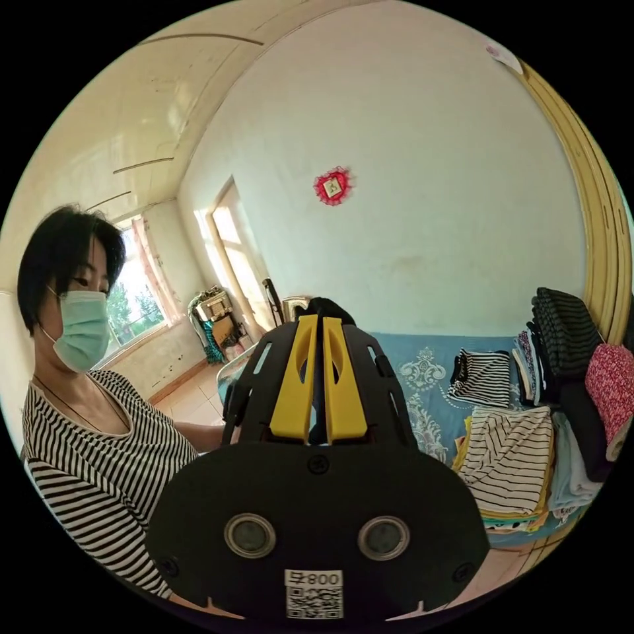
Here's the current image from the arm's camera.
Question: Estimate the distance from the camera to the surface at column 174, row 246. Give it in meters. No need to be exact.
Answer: approx. 3.0m

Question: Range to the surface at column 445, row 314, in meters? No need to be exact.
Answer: approx. 1.1m

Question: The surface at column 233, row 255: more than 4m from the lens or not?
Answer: no

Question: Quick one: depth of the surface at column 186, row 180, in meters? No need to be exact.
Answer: approx. 2.2m

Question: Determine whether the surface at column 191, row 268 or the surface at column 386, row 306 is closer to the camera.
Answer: the surface at column 386, row 306

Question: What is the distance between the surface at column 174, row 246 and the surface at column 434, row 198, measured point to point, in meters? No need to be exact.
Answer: approx. 4.5m

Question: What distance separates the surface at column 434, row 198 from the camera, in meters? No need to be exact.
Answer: approx. 0.8m

